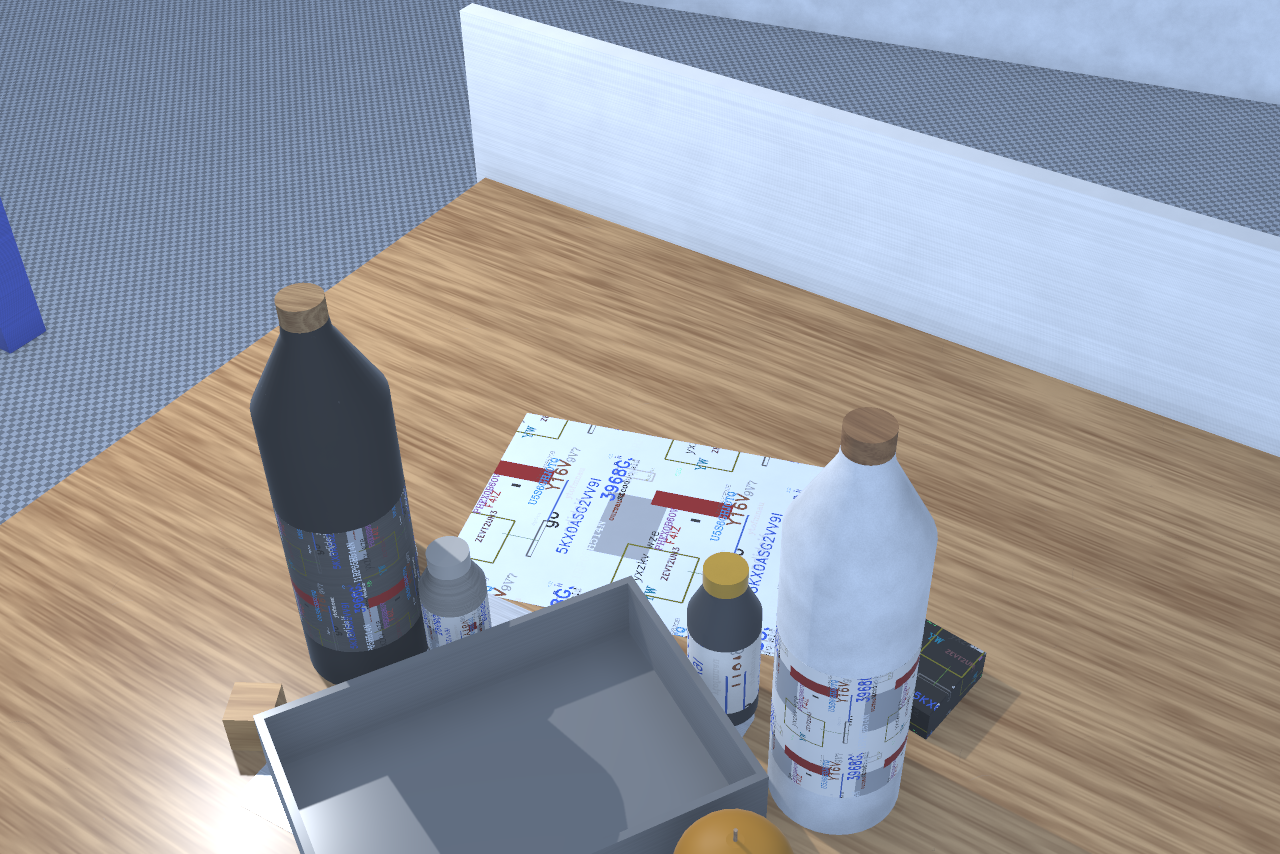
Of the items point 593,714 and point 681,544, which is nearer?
point 593,714

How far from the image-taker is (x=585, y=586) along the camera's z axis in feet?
3.75

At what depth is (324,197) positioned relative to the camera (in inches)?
107.65

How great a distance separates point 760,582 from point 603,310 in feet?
1.23

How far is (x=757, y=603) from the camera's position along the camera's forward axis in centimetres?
99.3

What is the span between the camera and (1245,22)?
2855 mm

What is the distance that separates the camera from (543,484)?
4.041 feet

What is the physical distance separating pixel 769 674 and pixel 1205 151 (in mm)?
2091

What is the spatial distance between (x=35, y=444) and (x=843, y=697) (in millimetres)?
1687

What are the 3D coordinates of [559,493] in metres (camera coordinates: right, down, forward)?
(-0.066, 0.054, 1.223)

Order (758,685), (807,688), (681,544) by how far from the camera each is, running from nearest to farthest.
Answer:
(807,688), (758,685), (681,544)

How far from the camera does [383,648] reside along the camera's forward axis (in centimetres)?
105.0

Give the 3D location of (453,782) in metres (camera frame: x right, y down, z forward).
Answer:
(-0.125, 0.238, 1.005)

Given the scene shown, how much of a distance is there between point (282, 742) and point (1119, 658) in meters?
0.59

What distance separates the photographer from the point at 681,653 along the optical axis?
3.341 ft

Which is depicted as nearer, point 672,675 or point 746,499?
point 672,675

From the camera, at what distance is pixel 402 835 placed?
97.4 cm

